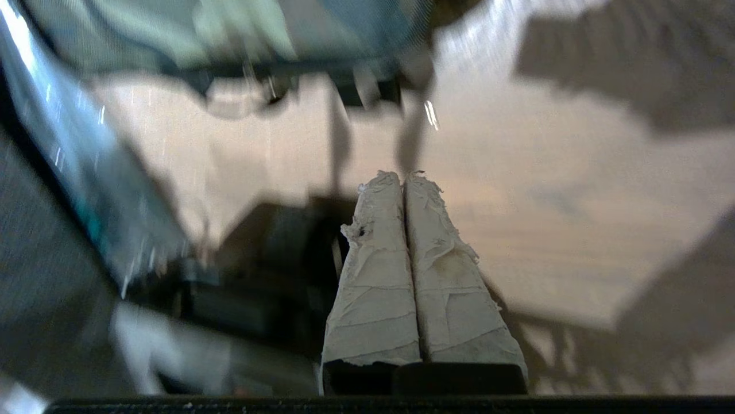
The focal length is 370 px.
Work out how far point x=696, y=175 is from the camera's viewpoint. 36.9 centimetres.
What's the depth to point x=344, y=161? 51.5 centimetres.
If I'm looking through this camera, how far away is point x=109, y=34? 29.3 centimetres.
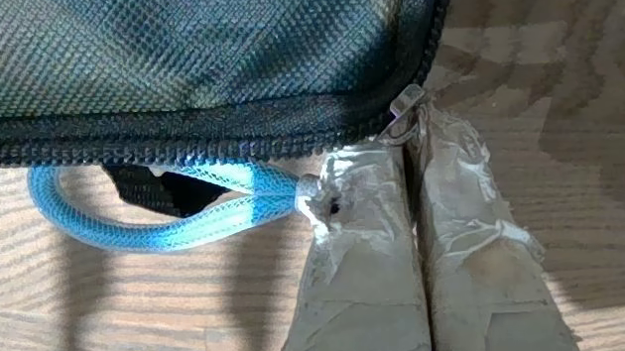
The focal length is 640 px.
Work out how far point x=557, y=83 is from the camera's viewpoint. 27.9 centimetres.
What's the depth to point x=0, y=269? 36.1 centimetres.
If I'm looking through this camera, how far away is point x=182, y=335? 36.4 centimetres.
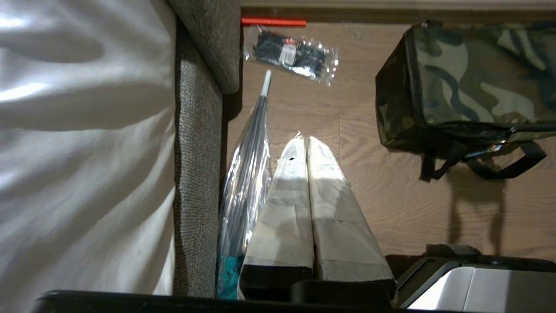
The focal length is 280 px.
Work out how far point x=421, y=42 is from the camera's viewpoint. 50.9 centimetres.
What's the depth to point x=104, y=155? 19.6 centimetres.
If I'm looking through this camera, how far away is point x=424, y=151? 65.1 centimetres.
